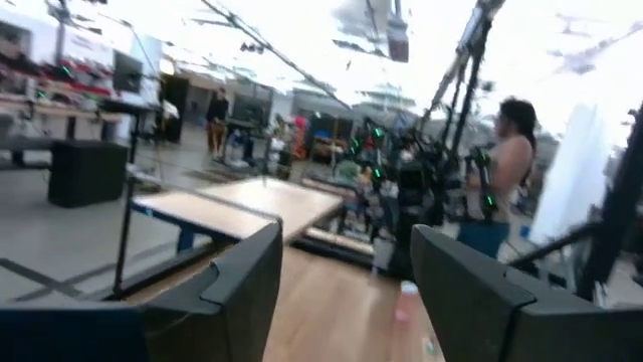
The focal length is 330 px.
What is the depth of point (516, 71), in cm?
384.9
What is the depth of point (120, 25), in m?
3.947
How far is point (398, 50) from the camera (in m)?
3.997
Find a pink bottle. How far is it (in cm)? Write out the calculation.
Pixel: (407, 298)
Edge pixels: (402, 321), (411, 282)
Size in pixels = √((411 - 402)² + (321 - 282)²) = 40 px
Real size ≈ 7.0 cm
Depth = focal length × real size / size in pixels = 330 × 7.0 / 40 = 57.8 cm
